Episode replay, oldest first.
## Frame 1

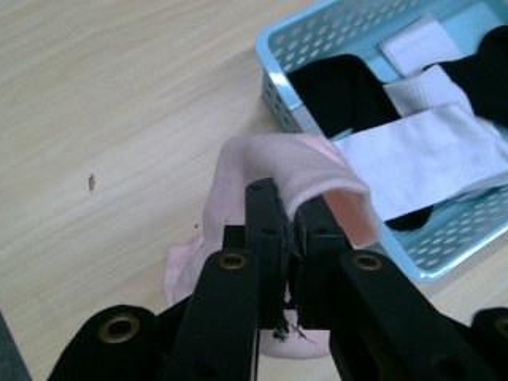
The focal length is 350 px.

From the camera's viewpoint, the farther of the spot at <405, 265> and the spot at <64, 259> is the spot at <64, 259>.
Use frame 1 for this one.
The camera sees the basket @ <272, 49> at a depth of 0.276 meters.
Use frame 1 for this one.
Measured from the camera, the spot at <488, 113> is 0.318 meters away.
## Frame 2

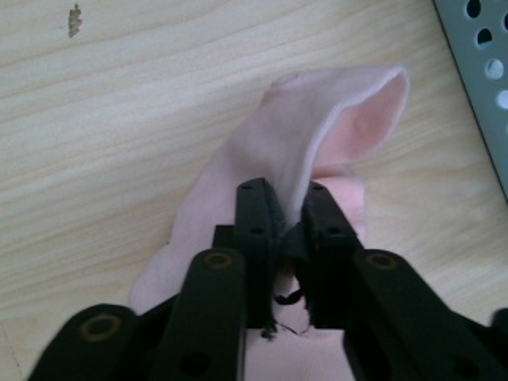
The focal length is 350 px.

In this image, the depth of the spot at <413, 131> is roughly 0.178 meters.
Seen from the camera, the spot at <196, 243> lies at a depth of 0.152 meters.
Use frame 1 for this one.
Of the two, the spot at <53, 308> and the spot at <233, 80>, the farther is the spot at <233, 80>.
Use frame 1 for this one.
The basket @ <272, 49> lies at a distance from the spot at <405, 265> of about 0.189 meters.
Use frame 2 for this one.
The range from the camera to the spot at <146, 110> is 0.162 meters.
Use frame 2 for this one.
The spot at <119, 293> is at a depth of 0.157 meters.
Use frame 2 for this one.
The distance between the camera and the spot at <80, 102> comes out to 0.159 meters.
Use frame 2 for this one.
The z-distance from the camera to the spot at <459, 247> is 0.178 meters.
